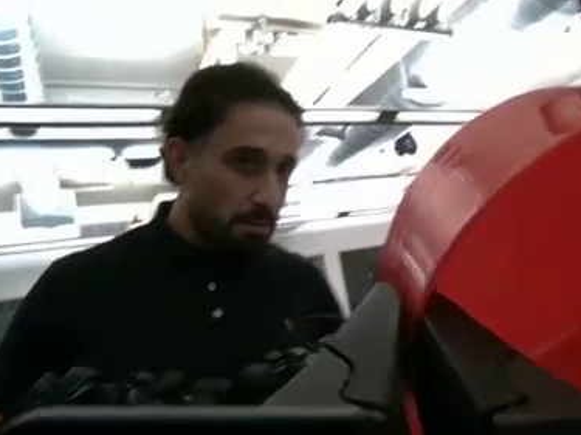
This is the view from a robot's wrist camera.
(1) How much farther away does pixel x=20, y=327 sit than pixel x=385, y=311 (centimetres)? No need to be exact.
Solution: about 64 centimetres
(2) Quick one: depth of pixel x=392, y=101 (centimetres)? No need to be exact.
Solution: about 359 centimetres
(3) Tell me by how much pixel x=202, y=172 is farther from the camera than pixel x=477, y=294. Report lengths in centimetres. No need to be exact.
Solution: about 59 centimetres
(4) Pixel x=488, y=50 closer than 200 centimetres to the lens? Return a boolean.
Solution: false
